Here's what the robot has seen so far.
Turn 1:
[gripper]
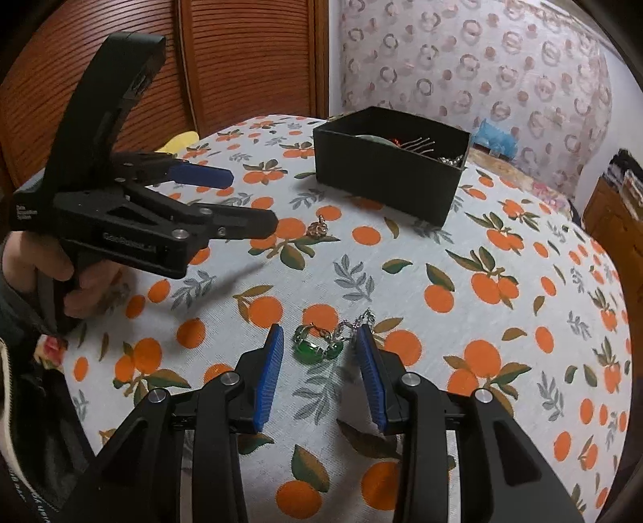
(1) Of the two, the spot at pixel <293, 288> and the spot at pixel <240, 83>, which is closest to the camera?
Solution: spot at pixel <293, 288>
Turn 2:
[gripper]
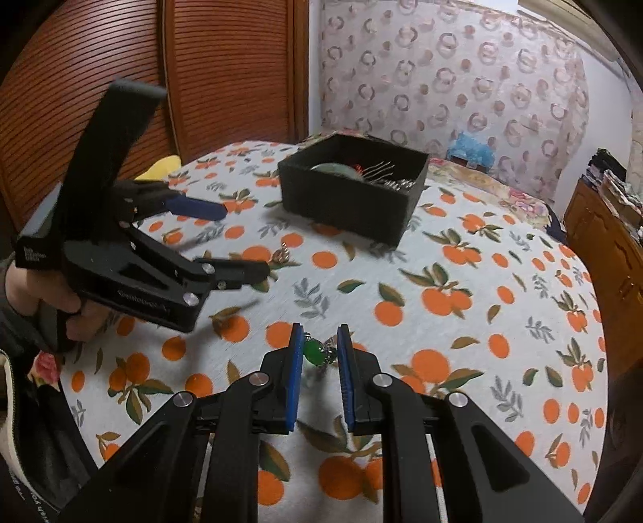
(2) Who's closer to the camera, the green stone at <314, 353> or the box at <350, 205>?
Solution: green stone
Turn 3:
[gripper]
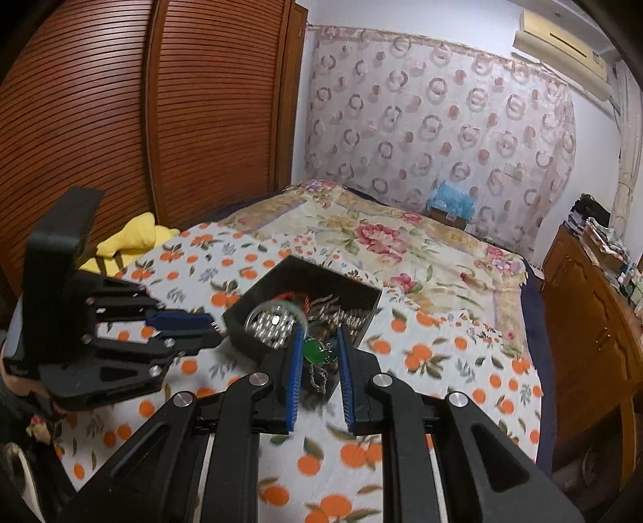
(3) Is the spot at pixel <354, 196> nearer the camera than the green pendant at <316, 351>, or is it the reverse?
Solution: green pendant at <316, 351>
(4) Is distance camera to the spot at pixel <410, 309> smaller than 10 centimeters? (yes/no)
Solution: no
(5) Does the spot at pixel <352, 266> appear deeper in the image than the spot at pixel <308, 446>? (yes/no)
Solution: yes
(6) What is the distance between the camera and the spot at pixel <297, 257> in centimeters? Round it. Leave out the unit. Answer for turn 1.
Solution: 17
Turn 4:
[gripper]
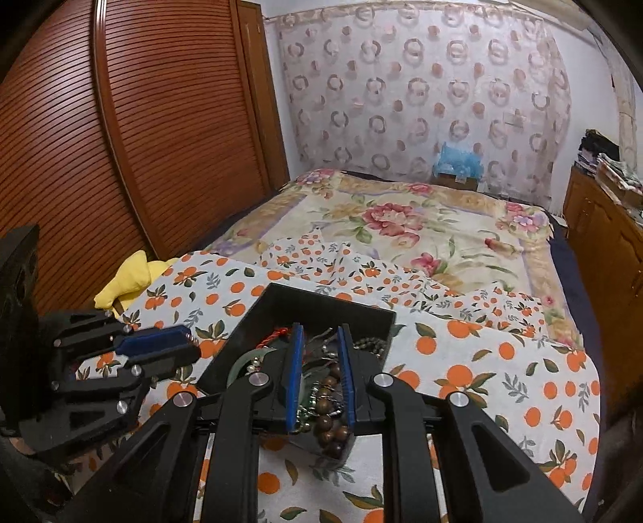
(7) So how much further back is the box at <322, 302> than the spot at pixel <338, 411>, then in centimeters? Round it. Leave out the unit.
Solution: 5
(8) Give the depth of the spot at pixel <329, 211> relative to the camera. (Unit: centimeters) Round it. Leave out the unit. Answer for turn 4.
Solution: 109
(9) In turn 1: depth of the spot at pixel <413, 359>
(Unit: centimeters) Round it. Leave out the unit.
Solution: 12
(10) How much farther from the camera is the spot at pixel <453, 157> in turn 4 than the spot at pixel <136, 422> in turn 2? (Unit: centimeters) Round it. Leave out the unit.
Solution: 139
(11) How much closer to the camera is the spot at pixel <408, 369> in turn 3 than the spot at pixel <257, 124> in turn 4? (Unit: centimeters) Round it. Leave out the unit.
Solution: 82
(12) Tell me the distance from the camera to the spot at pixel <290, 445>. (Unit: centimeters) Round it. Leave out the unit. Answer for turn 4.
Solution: 17
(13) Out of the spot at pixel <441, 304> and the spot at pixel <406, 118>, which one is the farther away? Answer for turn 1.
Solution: spot at pixel <406, 118>
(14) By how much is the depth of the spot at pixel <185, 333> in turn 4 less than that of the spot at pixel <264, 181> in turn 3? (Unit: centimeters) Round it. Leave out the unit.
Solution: 115
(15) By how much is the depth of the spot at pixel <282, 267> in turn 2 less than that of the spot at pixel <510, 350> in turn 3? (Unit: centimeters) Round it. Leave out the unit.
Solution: 40
